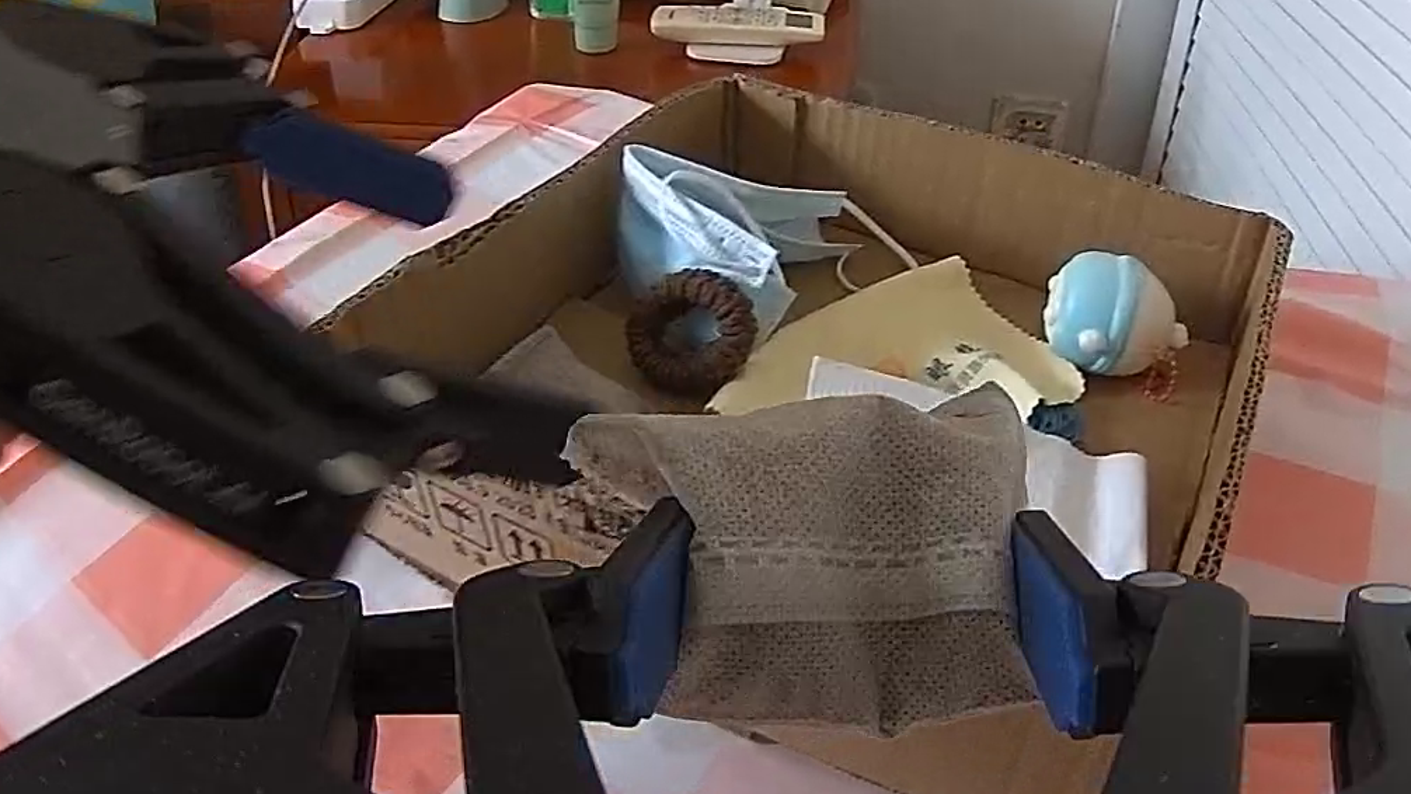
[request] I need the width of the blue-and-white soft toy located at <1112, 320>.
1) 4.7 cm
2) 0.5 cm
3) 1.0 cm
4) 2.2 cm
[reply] 1
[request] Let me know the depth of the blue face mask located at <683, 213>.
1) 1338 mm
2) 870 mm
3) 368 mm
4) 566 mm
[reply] 3
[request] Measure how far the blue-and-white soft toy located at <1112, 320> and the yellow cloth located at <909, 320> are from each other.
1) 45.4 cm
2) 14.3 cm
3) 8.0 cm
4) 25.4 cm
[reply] 3
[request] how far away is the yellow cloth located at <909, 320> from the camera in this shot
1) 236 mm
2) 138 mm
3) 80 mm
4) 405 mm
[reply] 4
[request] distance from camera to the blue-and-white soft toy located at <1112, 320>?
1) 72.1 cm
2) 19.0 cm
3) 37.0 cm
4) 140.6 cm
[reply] 3
